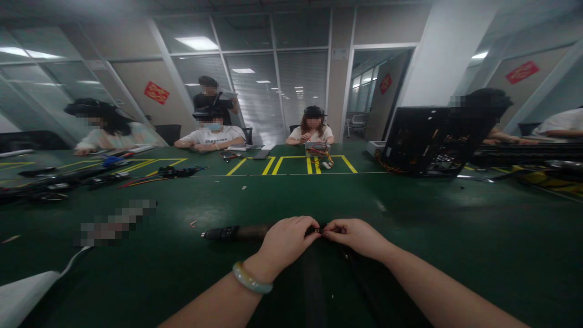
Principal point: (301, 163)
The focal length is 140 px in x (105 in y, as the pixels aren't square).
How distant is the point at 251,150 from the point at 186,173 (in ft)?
1.46

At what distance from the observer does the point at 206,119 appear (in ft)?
4.09

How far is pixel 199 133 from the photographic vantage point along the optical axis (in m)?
1.29

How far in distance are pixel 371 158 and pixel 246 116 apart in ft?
14.32

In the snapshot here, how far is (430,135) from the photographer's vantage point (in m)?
0.52

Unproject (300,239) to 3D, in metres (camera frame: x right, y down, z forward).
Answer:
(-0.002, 0.198, 0.275)

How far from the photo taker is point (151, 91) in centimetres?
268.3

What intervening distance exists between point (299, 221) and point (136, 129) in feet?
6.46

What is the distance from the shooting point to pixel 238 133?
4.122 feet

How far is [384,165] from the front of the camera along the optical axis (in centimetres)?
70.4

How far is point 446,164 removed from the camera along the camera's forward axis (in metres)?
0.58

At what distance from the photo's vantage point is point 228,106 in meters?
2.06

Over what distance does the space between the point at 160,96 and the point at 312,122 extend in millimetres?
3453

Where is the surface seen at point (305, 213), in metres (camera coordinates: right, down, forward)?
(0.010, 0.195, 0.407)

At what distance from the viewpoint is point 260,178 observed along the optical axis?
24.80 inches

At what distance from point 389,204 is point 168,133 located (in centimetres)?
225.3

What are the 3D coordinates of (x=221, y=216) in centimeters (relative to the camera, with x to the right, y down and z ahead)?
(-23.3, 20.7, 41.0)
